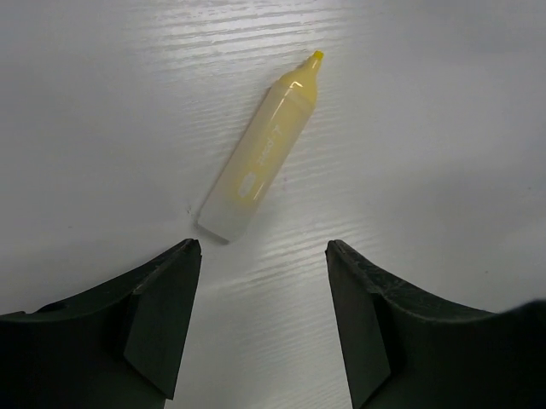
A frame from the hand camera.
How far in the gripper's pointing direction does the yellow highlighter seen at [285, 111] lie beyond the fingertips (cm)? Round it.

It's 6 cm.

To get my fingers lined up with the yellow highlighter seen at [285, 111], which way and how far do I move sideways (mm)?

About 11 mm right.

